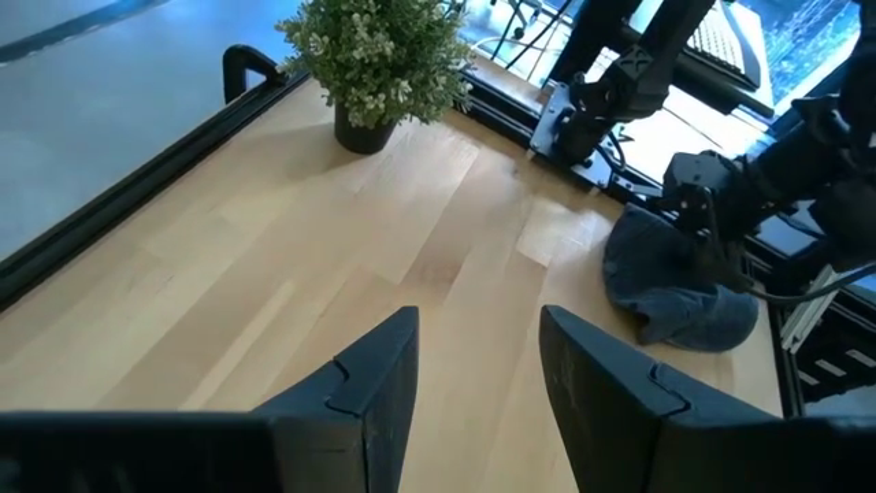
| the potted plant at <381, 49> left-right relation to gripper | left |
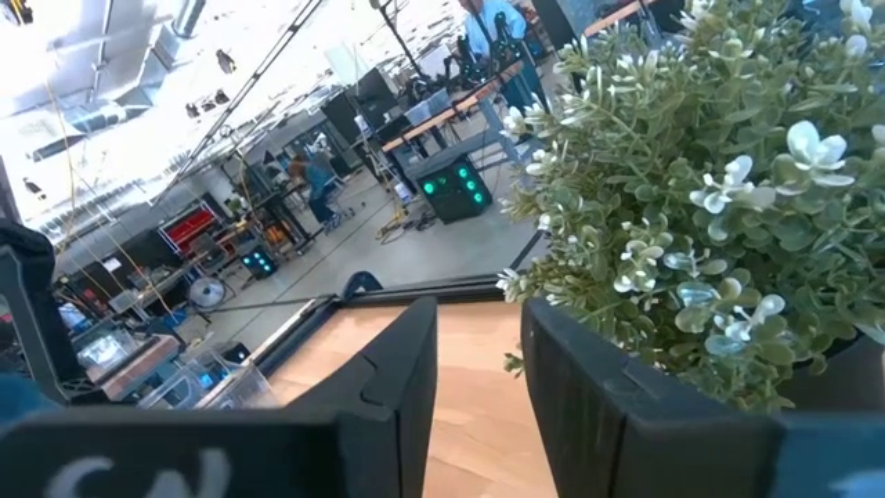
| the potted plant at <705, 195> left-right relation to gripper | right |
